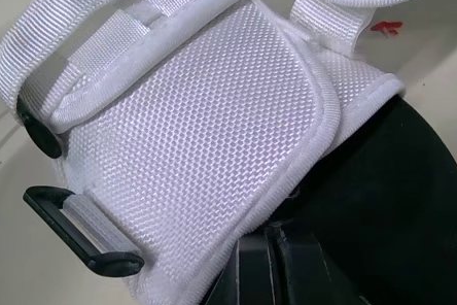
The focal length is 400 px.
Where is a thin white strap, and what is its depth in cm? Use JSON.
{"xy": [339, 26], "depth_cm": 11.6}
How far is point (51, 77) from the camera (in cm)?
11.5
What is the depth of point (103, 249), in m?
0.094
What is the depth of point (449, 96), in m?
0.131
